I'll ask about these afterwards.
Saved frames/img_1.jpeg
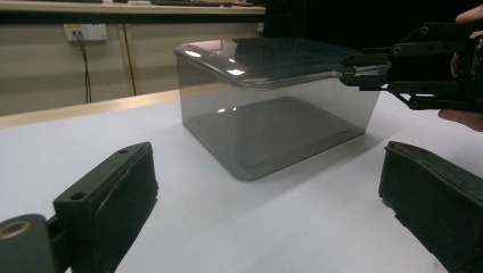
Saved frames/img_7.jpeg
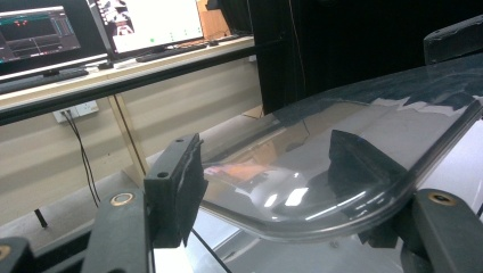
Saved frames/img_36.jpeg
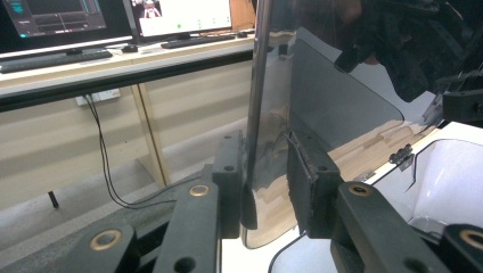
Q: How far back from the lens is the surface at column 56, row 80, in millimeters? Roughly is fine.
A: 735 mm
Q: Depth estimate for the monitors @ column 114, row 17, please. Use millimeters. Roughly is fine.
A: 1291 mm
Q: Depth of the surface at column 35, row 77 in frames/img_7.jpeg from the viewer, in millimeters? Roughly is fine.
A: 1272 mm
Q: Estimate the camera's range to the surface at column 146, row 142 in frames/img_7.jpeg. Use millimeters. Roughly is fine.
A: 1393 mm
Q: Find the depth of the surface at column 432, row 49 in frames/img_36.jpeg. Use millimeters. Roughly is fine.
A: 173 mm
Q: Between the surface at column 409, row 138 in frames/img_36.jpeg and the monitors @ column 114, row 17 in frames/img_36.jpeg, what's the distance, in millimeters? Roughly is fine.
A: 1495 mm
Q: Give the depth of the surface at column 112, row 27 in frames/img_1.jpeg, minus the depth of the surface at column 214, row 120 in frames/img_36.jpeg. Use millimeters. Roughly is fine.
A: -266 mm
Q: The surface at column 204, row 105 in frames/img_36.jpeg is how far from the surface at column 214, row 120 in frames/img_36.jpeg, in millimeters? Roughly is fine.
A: 124 mm
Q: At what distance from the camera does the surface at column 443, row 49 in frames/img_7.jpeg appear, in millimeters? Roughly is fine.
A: 208 mm
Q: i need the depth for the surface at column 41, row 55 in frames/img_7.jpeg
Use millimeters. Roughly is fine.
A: 1265 mm
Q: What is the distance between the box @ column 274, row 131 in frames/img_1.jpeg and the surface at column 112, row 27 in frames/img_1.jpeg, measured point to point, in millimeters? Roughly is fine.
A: 1338 mm
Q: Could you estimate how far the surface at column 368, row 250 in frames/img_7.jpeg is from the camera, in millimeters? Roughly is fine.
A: 218 mm
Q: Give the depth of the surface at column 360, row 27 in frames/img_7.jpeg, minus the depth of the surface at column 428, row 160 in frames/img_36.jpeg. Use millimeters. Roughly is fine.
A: 974 mm
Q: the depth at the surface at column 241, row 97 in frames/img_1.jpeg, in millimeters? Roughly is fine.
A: 209 mm
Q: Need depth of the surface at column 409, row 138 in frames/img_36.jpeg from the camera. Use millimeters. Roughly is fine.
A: 203 mm
